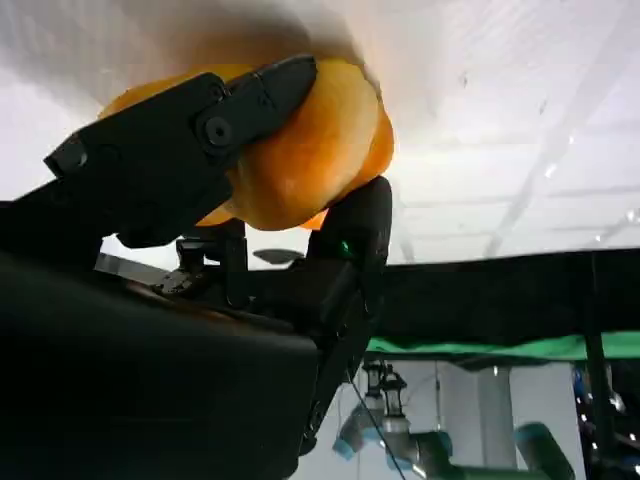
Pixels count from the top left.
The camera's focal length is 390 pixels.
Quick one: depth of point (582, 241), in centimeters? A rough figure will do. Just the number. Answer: 35
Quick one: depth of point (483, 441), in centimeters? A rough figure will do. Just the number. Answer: 114
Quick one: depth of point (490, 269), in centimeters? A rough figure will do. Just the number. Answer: 71
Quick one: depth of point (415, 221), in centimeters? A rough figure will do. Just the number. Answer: 31
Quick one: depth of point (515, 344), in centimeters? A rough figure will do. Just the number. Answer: 68
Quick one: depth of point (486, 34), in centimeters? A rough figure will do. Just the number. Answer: 13
